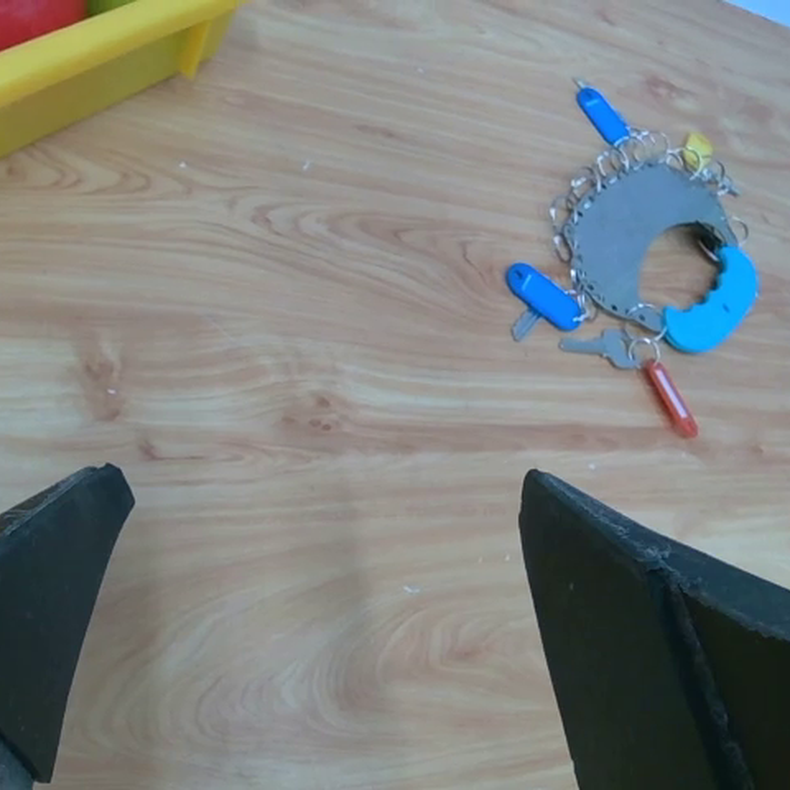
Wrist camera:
Measured from the gripper's fingertips, the farther of the bright blue grip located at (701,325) and the red tag is the bright blue grip.
Going from the small blue-tagged key located at (606,119) to the bright blue grip located at (701,325) in camera left/right, up/down and forward/back terms: 3.3 cm to the right, 14.6 cm down and 5.8 cm back.
